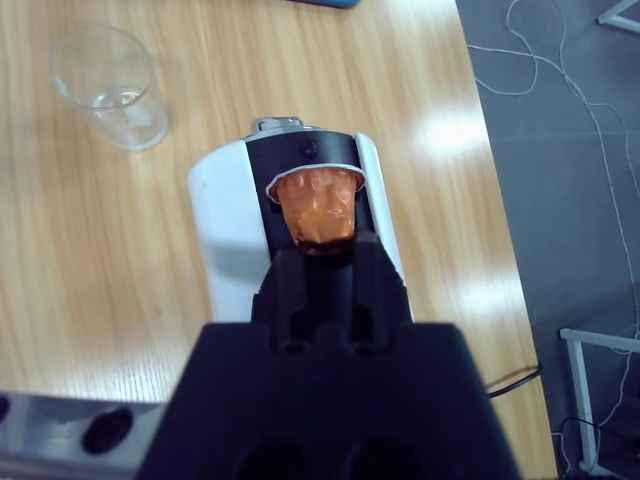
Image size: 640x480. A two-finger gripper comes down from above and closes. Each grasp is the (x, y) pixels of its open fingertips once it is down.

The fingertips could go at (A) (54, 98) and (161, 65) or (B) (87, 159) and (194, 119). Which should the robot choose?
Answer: A

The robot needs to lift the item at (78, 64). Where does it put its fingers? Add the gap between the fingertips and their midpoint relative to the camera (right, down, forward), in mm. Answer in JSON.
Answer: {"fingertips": [[53, 99], [161, 62]], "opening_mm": 90, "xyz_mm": [-182, -146, 243]}

